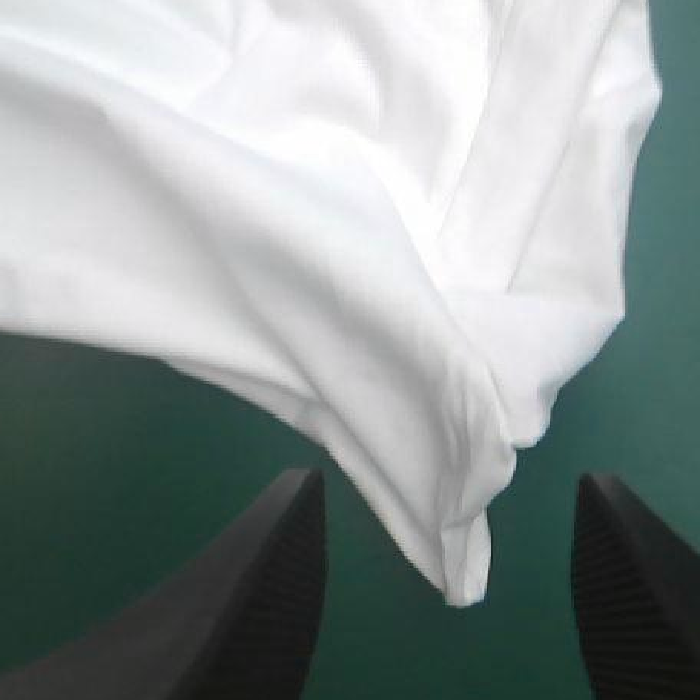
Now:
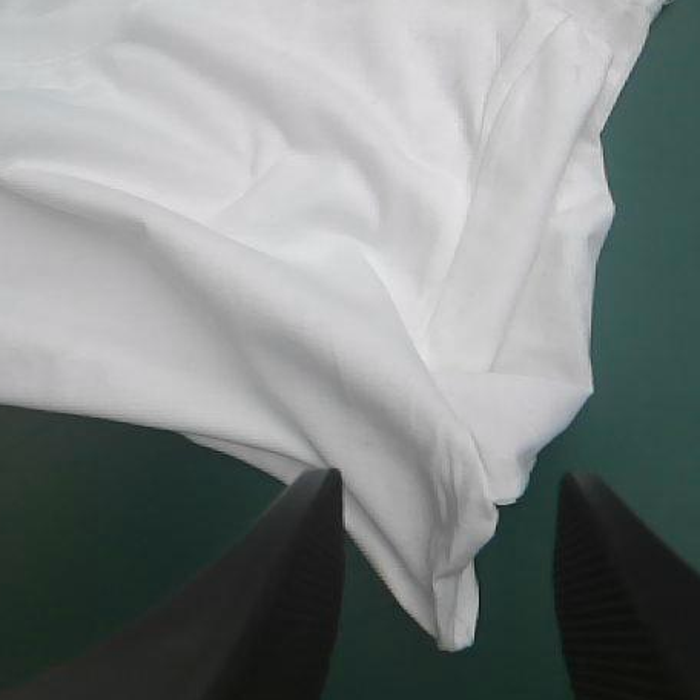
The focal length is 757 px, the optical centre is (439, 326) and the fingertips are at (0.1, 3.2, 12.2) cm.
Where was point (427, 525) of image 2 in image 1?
[435, 468]
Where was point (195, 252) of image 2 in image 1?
[166, 146]
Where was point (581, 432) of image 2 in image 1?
[610, 360]
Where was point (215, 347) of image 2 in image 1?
[197, 262]
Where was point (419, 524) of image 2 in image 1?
[426, 465]
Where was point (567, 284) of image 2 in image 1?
[600, 188]
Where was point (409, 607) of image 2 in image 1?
[413, 556]
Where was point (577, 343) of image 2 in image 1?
[610, 258]
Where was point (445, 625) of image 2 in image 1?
[454, 578]
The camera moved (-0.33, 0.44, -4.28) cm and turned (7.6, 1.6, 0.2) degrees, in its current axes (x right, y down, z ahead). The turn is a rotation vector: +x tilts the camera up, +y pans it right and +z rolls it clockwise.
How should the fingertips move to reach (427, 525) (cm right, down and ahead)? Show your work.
Match in image 1: (435, 468)
Lens distortion: small
Without the rotation = (435, 468) rotated by (-7.6, -1.6, -0.2) degrees = (414, 575)
Shift in y = 575 - 525 = 50 px
Pixels from centre = 575 - 326 = 249 px
Depth = (focal length * move down - pixels from centre * move ahead) / shift = (757 * 0.44 - 249 * (-4.28)) / 50 = (333.08 - (-1065.72)) / 50 = 1398.8 / 50 = 28.0 cm
Right of the camera = (x - centre x) * depth / focal length = (427 - 439) * 28.0 / 757 = -0.4 cm
Down from the camera = (y - centre y) * depth / focal length = (525 - 326) * 28.0 / 757 = 7.4 cm
Offset = (right, down, depth) - fingertips = (-0.4, 7.4, 28.0) - (0.1, 3.2, 12.2) = (-0.5, 4.2, 15.8) cm
If I closed now, would that point be between the fingertips? no
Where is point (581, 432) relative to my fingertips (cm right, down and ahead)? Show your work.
Match in image 1: (610, 360)
Lens distortion: small
Without the rotation = (610, 360) rotated by (-7.6, -1.6, -0.2) degrees = (591, 461)
Shift in y = 461 - 432 = 29 px
Pixels from centre = 461 - 326 = 135 px
Depth = (focal length * move down - pixels from centre * move ahead) / shift = (757 * 0.44 - 135 * (-4.28)) / 29 = (333.08 - (-577.8)) / 29 = 910.88 / 29 = 31.4 cm
Right of the camera = (x - centre x) * depth / focal length = (581 - 439) * 31.4 / 757 = 5.9 cm
Down from the camera = (y - centre y) * depth / focal length = (432 - 326) * 31.4 / 757 = 4.4 cm
Offset = (right, down, depth) - fingertips = (5.9, 4.4, 31.4) - (0.1, 3.2, 12.2) = (5.8, 1.2, 19.2) cm
If I closed now, would that point be between the fingertips? no
